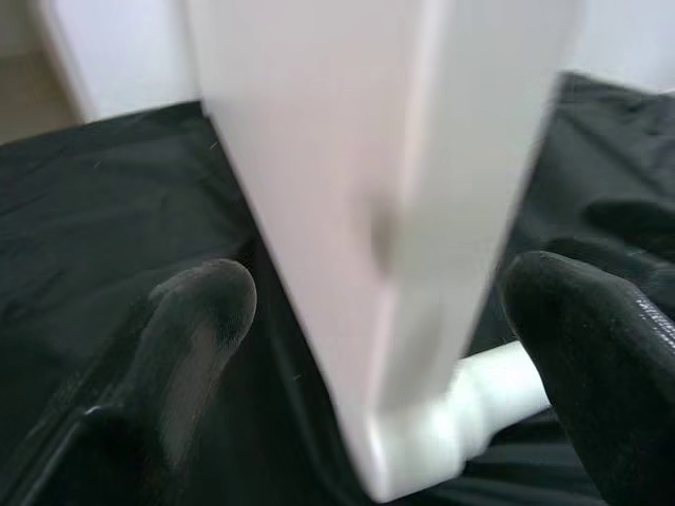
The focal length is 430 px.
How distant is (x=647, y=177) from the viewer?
397 millimetres

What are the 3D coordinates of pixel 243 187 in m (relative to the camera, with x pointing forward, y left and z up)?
(0.363, 0.085, 0.054)

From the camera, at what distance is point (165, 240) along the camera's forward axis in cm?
32.5

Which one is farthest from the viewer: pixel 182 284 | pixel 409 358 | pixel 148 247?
pixel 148 247

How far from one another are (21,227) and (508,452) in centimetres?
37.4

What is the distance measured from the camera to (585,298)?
7.1 centimetres

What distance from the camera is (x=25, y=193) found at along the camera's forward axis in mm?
374

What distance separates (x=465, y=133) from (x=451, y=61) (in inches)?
0.76

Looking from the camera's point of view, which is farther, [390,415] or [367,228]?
[390,415]

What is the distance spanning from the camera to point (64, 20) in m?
0.43

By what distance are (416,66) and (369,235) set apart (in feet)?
0.18

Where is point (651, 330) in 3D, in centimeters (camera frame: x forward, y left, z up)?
(6.1, -4.4, -1.1)

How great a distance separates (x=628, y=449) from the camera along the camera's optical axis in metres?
0.06

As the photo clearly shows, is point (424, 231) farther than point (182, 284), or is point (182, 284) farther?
point (424, 231)

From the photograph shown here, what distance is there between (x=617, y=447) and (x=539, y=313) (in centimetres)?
2.6

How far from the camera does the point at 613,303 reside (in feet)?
0.22

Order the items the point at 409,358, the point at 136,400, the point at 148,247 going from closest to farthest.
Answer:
the point at 136,400 → the point at 409,358 → the point at 148,247

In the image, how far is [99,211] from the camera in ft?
1.16

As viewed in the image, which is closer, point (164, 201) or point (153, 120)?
point (164, 201)

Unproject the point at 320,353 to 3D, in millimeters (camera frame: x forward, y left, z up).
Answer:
(226, 12, -54)

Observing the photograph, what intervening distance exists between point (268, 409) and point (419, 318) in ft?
0.42

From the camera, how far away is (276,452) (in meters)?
0.21

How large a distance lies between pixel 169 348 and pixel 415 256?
0.07 metres
